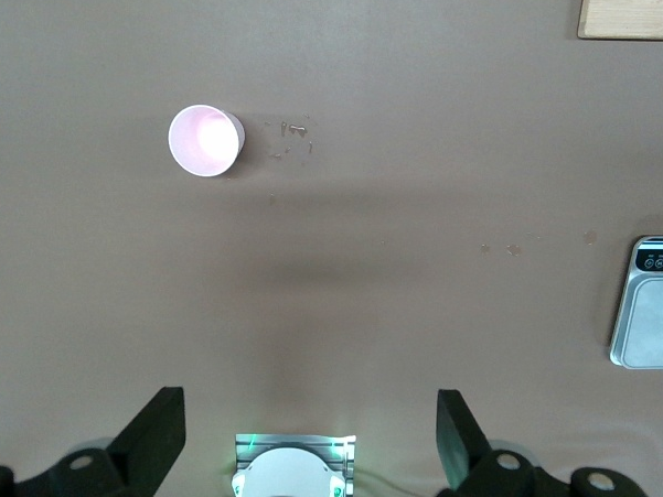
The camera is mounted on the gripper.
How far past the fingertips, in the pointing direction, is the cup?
Approx. 0.379 m
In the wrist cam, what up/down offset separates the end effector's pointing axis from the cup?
Up 0.148 m
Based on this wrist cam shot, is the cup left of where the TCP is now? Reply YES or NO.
YES
